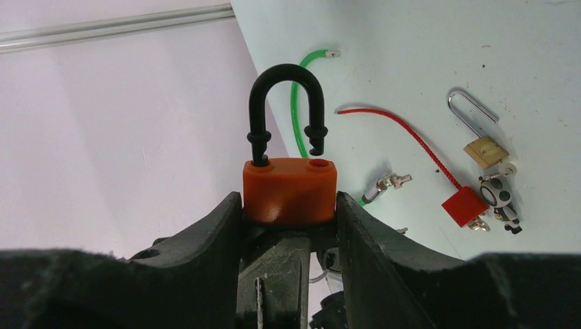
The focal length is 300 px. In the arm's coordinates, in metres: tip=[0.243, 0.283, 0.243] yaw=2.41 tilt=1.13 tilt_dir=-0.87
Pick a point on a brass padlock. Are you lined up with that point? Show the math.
Brass padlock: pixel (485, 151)
Spot straight below the gripper: (561, 100)
Gap right in the image ≈ -0.019 m
Gap up in the image ≈ -0.056 m
Image right, in the arm's axes = (cos(yaw), sin(yaw)) = (cos(2.41), sin(2.41)) = (-0.744, 0.668)
Image up, in the arm's axes = (-sin(yaw), cos(yaw)) = (-0.668, -0.744)
Move = gap right × image right + gap up × image up = -0.019 × (-0.744, 0.668) + (-0.056) × (-0.668, -0.744) = (0.052, 0.029) m
Target = tip + move = (0.243, 0.283) + (0.052, 0.029) = (0.295, 0.312) m
Length of the move = √(0.052² + 0.029²) = 0.060 m
Lined up (within 0.02 m)? 0.060 ≥ 0.02, so no
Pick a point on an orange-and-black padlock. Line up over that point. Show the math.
Orange-and-black padlock: pixel (289, 183)
Spot straight below the gripper: (561, 100)
Gap right in the image ≈ 0.011 m (as if seen from straight overhead; perspective puts the point's pixel left of the landing spot)
Gap up in the image ≈ 0.026 m (as if seen from straight overhead; perspective puts the point's pixel below the landing spot)
Image right, in the arm's axes = (cos(yaw), sin(yaw)) = (cos(2.41), sin(2.41)) = (-0.744, 0.668)
Image up, in the arm's axes = (-sin(yaw), cos(yaw)) = (-0.668, -0.744)
Move = gap right × image right + gap up × image up = 0.011 × (-0.744, 0.668) + 0.026 × (-0.668, -0.744) = (-0.026, -0.012) m
Target = tip + move = (0.243, 0.283) + (-0.026, -0.012) = (0.217, 0.271) m
Length of the move = √((-0.026)² + (-0.012)²) = 0.029 m
Lined up already (within 0.02 m)? 0.029 ≥ 0.02, so no
